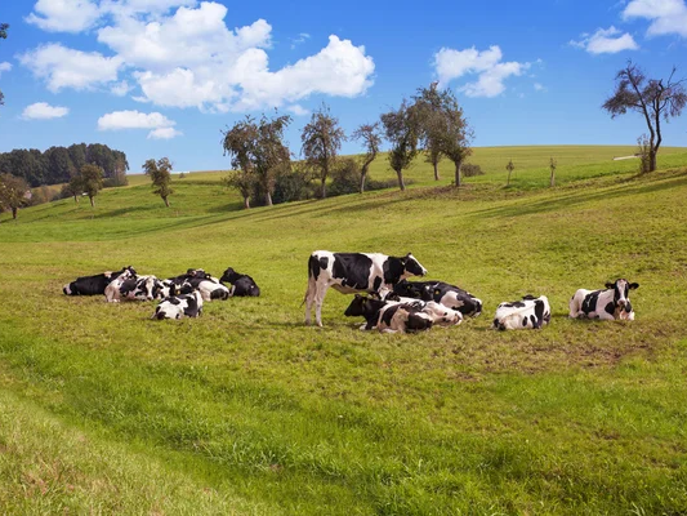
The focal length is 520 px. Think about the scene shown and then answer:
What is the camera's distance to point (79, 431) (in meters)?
7.31

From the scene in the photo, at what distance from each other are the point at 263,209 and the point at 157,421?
2167 inches

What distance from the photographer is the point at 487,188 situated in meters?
49.9

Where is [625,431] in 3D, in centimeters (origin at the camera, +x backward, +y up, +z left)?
(-663, -224, -364)

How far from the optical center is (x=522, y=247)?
79.1 ft

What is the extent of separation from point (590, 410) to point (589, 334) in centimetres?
469

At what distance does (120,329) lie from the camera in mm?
12567

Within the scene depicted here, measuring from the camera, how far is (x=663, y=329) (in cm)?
1133

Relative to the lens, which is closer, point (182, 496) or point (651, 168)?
point (182, 496)

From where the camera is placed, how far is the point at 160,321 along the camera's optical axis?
13393 mm

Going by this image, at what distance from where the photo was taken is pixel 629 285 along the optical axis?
41.8 ft

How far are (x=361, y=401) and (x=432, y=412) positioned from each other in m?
1.11

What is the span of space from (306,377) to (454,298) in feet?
19.9

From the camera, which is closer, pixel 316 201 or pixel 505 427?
pixel 505 427

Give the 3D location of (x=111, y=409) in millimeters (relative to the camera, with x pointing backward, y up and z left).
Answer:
(-8350, -2397, 3669)

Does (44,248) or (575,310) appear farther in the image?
(44,248)

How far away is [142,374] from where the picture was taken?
9577mm

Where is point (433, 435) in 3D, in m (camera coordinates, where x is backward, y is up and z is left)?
(-6.88, -2.35, -1.20)

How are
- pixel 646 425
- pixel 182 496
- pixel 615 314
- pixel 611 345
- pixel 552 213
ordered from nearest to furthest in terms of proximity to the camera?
pixel 182 496 → pixel 646 425 → pixel 611 345 → pixel 615 314 → pixel 552 213

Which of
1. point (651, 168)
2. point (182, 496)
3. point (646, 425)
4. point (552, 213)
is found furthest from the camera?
point (651, 168)

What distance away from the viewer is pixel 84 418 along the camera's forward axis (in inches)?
320

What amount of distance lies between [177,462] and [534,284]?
1449cm

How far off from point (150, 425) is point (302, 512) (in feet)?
10.7
